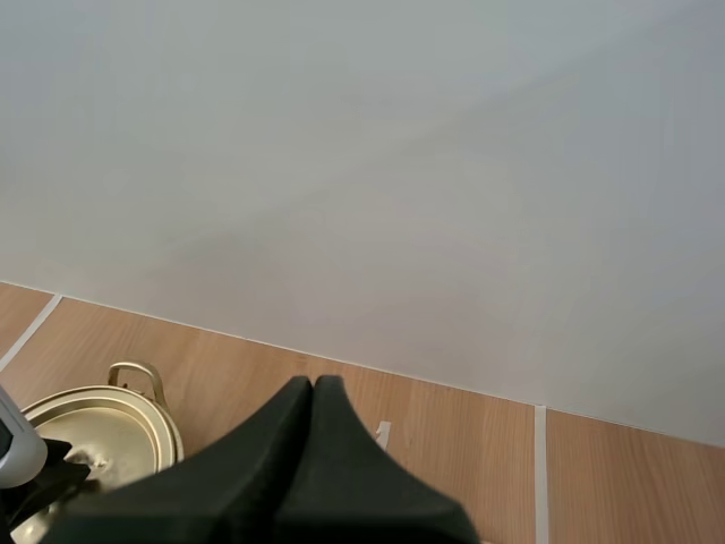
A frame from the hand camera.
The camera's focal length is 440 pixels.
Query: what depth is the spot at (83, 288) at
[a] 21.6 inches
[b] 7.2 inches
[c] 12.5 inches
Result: [a] 21.6 inches
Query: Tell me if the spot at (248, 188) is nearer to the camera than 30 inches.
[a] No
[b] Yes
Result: [b] Yes
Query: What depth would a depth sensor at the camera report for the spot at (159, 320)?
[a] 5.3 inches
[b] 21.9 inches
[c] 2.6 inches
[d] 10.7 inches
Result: [b] 21.9 inches
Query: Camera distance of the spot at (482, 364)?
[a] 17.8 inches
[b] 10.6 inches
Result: [a] 17.8 inches
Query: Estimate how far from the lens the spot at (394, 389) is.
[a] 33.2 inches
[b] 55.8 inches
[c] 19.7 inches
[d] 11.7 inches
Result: [c] 19.7 inches
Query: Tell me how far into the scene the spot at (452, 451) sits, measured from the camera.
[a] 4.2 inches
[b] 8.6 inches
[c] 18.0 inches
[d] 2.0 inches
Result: [c] 18.0 inches
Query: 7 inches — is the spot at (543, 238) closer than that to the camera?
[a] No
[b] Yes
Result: [a] No
